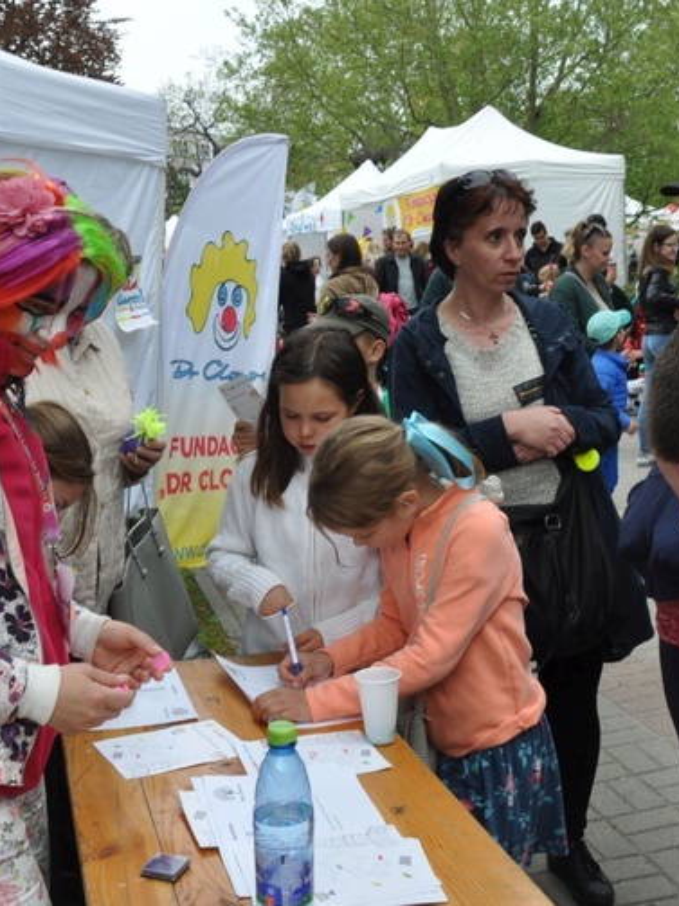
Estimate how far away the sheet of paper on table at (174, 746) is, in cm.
228.7
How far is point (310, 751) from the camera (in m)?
2.21
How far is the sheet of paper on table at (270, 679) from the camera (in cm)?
264.8
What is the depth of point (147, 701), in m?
2.54
